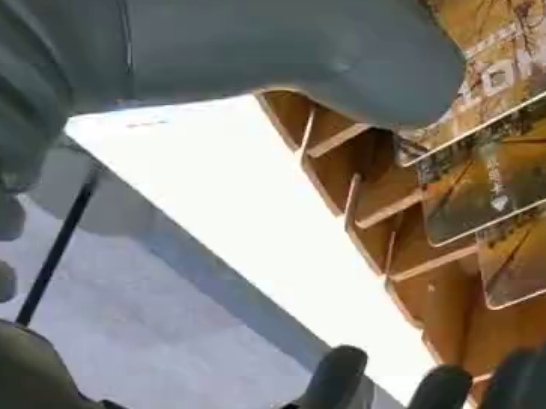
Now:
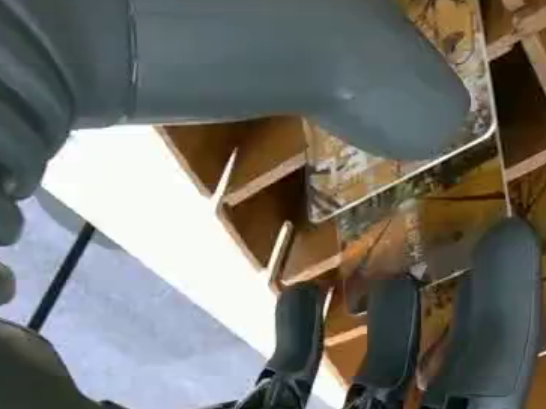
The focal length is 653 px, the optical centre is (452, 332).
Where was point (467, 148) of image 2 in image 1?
[542, 96]
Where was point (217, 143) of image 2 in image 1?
[301, 103]
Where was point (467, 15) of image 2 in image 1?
out of view
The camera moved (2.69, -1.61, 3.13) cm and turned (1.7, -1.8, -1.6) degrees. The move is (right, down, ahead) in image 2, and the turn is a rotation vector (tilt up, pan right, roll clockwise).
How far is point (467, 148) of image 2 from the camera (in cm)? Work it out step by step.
Match in image 1: (542, 96)
Lens distortion: small
Without the rotation = (542, 96) rotated by (-1.7, 1.8, 1.6) degrees = (568, 119)
Shift in x = 568 − 467 = 101 px
Pixels from centre = 568 − 452 = 116 px
Depth = (focal length × move right − pixels from centre × move ahead) ÷ shift = (653 × 2.69 − 116 × 3.13) ÷ 101 = (1756.57 − 363.08) ÷ 101 = 1393.49 ÷ 101 = 13.8 cm
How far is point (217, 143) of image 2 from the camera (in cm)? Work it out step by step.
Match in image 1: (301, 103)
Lens distortion: small
Without the rotation = (301, 103) rotated by (-1.7, 1.8, 1.6) degrees = (330, 122)
Shift in x = 330 − 217 = 113 px
Pixels from centre = 330 − 452 = -122 px
Depth = (focal length × move right − pixels from centre × move ahead) ÷ shift = (653 × 2.69 − (-122) × 3.13) ÷ 113 = (1756.57 − (-381.86)) ÷ 113 = 2138.43 ÷ 113 = 18.9 cm
